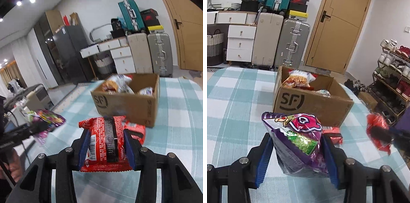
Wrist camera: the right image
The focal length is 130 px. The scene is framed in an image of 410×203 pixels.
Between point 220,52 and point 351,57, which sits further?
point 351,57

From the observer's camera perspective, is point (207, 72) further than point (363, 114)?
Yes

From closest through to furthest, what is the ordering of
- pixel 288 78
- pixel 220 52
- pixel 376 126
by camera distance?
pixel 376 126 → pixel 288 78 → pixel 220 52

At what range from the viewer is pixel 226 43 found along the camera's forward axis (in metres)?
1.33

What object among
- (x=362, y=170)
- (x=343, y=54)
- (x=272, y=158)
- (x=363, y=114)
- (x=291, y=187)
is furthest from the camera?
(x=343, y=54)

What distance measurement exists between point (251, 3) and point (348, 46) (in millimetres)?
1912

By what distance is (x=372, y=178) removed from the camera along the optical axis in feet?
0.21

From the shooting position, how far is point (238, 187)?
4.8cm

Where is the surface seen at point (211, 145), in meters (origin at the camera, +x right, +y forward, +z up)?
(-0.207, 0.202, -0.094)

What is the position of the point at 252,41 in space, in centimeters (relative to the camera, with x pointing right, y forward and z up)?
(-67.3, 133.3, 75.4)

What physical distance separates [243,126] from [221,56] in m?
1.64

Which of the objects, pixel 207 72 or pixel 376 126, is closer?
pixel 376 126

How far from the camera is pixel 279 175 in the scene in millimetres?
213

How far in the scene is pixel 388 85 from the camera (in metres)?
1.41

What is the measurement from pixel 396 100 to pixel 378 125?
1.64 meters

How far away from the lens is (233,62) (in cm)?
148.2

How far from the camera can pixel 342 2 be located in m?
1.69

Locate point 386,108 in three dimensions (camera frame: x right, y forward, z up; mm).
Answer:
(1055, 1479, -91)

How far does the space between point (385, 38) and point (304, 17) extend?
1.39m

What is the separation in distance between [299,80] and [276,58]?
55.05 inches

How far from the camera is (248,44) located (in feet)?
4.41

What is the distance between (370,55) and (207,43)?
258.3 centimetres

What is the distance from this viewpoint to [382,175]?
0.201 feet
